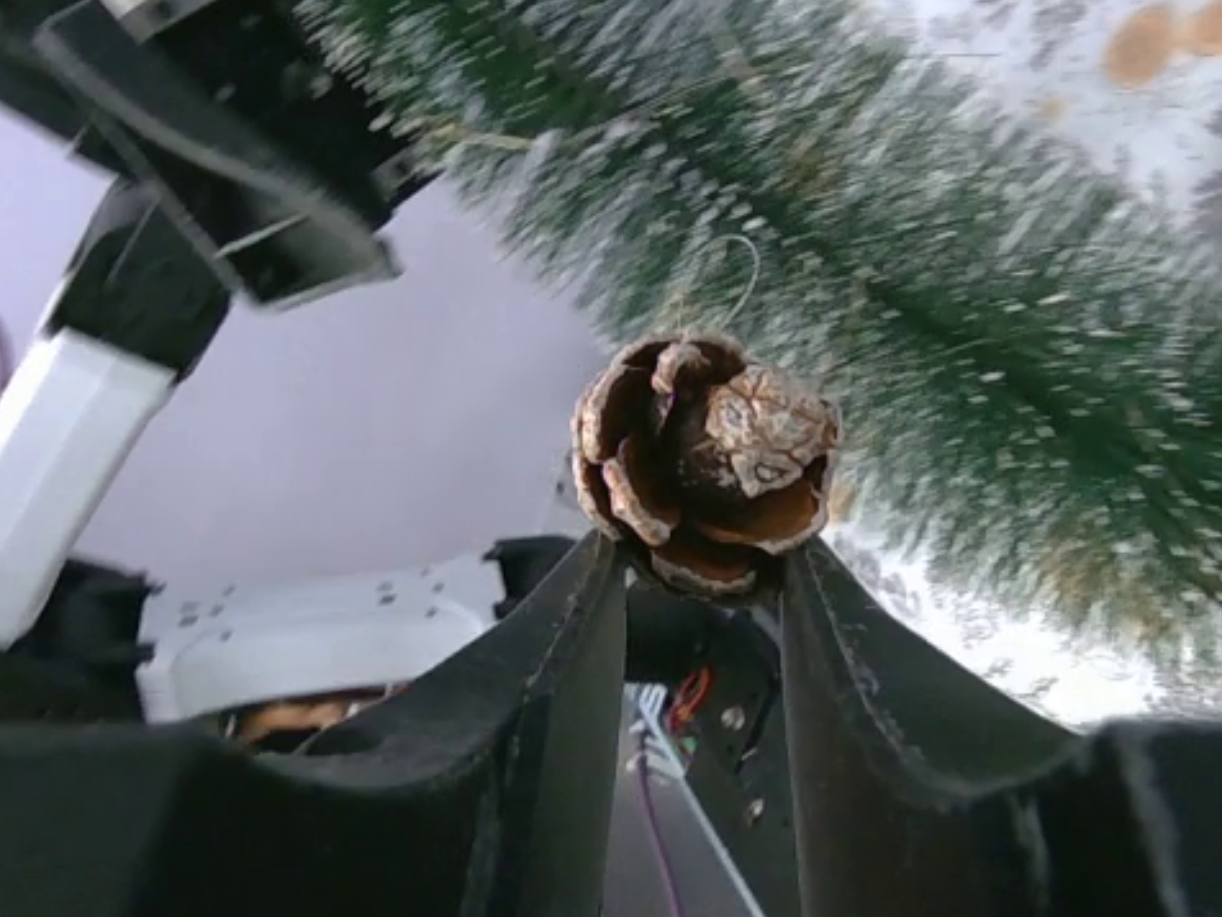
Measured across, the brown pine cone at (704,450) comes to 34 millimetres.
